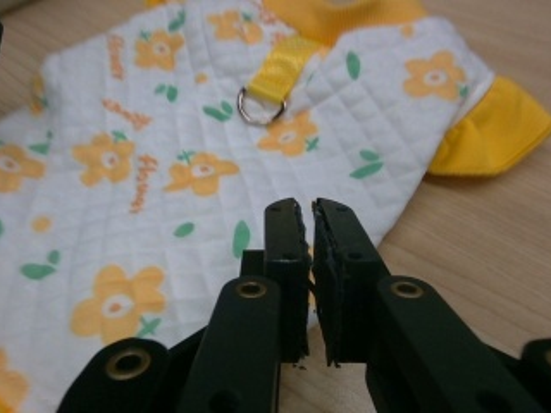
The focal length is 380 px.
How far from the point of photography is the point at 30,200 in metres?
0.155

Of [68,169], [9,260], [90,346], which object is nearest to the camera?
[90,346]

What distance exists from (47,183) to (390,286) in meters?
0.153

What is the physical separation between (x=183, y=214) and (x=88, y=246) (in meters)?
0.036

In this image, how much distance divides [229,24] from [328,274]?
15.9 centimetres

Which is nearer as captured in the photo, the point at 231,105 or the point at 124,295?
the point at 124,295

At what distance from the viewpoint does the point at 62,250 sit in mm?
138

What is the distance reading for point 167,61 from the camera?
0.637ft

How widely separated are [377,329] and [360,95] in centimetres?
11.6

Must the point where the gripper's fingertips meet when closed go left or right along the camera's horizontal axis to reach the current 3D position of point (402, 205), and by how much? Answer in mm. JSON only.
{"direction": "right", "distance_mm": 40}

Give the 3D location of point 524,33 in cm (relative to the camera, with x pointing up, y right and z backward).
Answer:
(9.9, 14.2, -21.3)

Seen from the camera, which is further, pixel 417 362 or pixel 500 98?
pixel 500 98

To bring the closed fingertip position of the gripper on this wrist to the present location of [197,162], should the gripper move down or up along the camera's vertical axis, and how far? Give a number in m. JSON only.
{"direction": "up", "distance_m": 0.025}

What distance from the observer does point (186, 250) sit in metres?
0.135

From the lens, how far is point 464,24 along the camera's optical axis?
22.1cm

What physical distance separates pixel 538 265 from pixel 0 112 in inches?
10.06

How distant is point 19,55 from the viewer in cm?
22.4

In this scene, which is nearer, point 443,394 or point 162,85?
point 443,394

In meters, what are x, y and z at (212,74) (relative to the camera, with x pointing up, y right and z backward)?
(0.067, -0.032, -0.189)

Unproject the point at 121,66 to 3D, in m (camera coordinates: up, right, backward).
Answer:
(0.072, -0.079, -0.190)

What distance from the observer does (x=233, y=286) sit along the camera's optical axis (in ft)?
0.231

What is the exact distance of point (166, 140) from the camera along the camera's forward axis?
17.0 centimetres

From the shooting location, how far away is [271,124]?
0.174 metres

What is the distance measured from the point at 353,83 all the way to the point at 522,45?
0.382 feet

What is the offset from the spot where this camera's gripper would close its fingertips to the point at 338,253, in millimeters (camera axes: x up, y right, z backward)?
(-3, 5, 35)

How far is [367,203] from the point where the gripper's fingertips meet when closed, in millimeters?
43

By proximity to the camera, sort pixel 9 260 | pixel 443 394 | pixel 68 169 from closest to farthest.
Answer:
pixel 443 394 < pixel 9 260 < pixel 68 169
